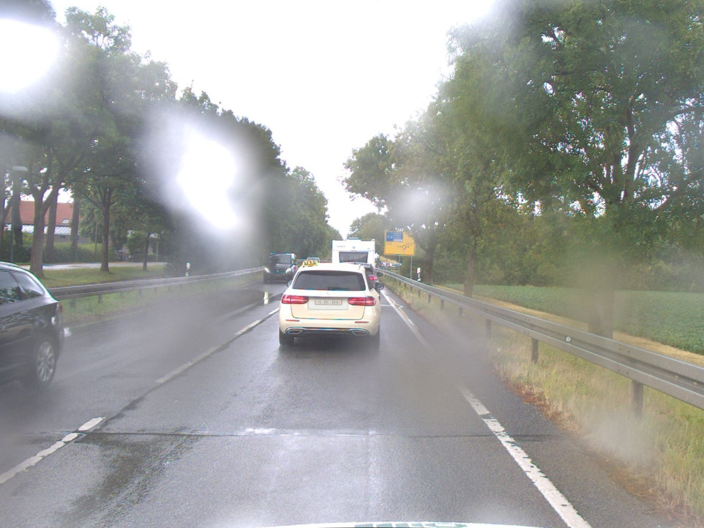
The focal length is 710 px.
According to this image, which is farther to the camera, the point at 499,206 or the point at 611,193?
the point at 499,206

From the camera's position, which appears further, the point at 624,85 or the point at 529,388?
the point at 624,85

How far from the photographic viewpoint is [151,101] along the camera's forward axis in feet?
127

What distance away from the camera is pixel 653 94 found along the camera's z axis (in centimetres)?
1165

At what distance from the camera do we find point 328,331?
11.9 meters

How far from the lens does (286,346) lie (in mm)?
12684

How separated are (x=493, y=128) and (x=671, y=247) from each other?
163 inches

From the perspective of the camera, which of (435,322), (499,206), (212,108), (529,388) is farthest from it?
(212,108)

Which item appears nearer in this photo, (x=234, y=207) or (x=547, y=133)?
(x=547, y=133)

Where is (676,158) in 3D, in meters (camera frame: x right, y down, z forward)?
(5.65, -1.75, 12.19)

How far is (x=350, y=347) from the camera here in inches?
484

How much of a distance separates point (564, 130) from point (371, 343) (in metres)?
6.56

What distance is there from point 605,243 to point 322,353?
18.4 feet

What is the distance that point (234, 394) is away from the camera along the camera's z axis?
327 inches

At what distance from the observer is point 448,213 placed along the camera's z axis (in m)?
33.6

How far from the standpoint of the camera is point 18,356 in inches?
287

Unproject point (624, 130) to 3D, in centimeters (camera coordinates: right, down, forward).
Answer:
(654, -306, 1684)

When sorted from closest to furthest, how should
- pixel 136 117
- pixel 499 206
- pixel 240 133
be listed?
pixel 499 206
pixel 136 117
pixel 240 133

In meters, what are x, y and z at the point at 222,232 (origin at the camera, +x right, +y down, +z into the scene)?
(-8.32, -1.89, 45.88)

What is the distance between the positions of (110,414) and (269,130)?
60099 millimetres

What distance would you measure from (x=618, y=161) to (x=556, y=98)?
517 cm

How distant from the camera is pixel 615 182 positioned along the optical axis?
631 inches

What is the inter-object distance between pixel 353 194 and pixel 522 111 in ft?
149
